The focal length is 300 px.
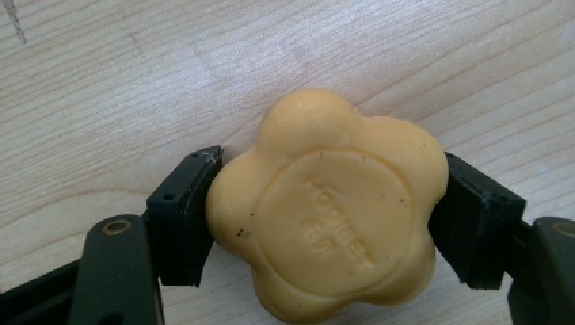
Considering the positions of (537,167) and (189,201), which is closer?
(189,201)

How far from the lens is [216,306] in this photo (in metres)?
0.113

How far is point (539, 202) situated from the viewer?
0.343ft

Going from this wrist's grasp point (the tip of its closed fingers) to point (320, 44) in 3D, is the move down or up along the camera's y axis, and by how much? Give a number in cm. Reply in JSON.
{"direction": "up", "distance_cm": 4.1}

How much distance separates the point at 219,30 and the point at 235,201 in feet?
0.205

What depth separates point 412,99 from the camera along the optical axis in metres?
0.100

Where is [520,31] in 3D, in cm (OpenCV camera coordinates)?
(7.6, -4.3, 9.5)

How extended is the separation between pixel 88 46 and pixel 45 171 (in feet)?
0.158

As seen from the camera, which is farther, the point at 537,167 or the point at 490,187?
the point at 537,167

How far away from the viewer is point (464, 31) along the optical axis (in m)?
0.096

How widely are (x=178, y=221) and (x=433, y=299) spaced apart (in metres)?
0.100

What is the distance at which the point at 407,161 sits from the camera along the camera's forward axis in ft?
0.209

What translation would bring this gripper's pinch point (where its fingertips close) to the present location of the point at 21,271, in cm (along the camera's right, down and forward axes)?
(-11.3, 4.0, 0.2)

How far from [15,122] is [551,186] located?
0.192 meters

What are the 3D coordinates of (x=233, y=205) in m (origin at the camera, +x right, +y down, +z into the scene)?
(-0.012, 0.009, 0.065)

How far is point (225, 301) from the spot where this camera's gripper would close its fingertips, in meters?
0.062

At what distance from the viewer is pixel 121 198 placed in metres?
0.108

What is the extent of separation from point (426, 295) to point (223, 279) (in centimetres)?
7.7

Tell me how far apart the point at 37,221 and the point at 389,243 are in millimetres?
126

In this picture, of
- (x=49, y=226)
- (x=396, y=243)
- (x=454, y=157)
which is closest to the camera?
(x=396, y=243)

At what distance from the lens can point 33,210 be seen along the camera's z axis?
10.9 cm

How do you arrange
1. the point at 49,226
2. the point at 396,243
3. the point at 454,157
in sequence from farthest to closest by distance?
1. the point at 49,226
2. the point at 454,157
3. the point at 396,243

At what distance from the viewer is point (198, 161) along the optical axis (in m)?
0.082

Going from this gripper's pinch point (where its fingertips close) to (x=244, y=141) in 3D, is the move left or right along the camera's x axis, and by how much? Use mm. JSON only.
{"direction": "left", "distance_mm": 25}

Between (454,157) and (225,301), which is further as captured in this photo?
(225,301)

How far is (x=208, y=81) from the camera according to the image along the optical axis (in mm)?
100

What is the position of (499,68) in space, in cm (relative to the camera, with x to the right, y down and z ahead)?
(7.1, -3.2, 9.8)
